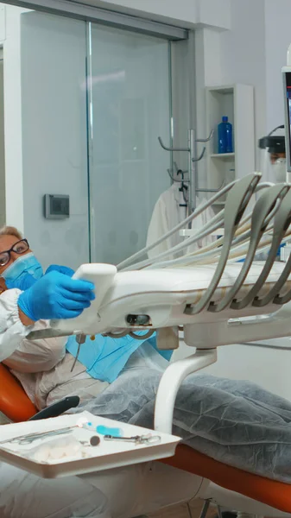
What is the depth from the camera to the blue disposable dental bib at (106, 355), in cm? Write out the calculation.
Opposite edges: (70, 336), (146, 341)
Actual span across the view ≈ 23.3 cm
Apparent span = √((146 - 70)² + (341 - 336)²) = 76 px
Focal length ≈ 740 px
Depth = focal length × actual span / apparent span = 740 × 23.3 / 76 = 226.9 cm
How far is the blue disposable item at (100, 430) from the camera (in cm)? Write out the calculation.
Opposite edges: (83, 426), (122, 434)
Actual span across the view ≈ 6.9 cm
Apparent span = √((122 - 83)² + (434 - 426)²) = 40 px
Depth = focal length × actual span / apparent span = 740 × 6.9 / 40 = 127.7 cm
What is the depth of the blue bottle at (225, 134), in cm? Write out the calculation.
Opposite edges: (225, 116), (225, 153)
Actual span across the view ≈ 24.6 cm
Apparent span = 153 - 116 = 37 px
Depth = focal length × actual span / apparent span = 740 × 24.6 / 37 = 492.0 cm
